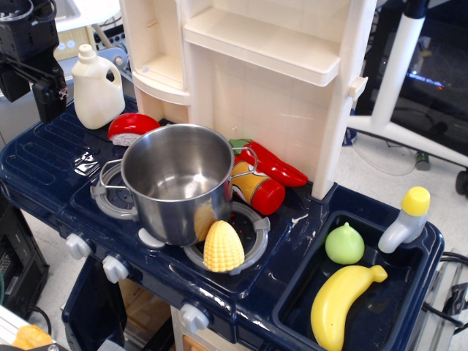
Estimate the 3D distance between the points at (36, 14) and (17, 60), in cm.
4.4
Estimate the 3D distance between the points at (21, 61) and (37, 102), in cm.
4.0
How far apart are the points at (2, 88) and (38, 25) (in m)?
0.090
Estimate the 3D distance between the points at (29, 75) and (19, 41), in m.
0.039
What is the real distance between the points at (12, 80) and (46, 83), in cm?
6.8
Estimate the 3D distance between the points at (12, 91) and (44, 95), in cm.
7.1
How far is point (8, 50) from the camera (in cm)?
40.1
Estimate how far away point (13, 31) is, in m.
0.380
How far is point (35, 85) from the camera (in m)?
0.409
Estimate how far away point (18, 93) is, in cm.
46.7
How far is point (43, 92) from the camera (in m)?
0.410
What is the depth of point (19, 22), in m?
0.375
